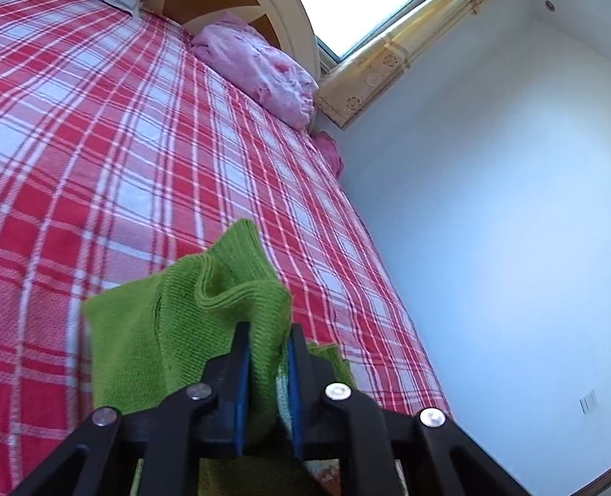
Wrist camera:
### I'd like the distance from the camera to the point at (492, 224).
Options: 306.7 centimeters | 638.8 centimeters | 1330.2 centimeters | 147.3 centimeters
147.3 centimeters

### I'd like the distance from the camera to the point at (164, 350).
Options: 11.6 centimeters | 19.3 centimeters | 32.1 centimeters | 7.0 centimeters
11.6 centimeters

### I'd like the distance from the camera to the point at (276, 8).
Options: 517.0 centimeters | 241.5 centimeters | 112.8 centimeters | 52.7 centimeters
112.8 centimeters

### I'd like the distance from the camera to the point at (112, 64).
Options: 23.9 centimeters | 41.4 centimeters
41.4 centimeters

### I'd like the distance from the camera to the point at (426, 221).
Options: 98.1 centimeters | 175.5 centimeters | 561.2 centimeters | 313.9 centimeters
175.5 centimeters

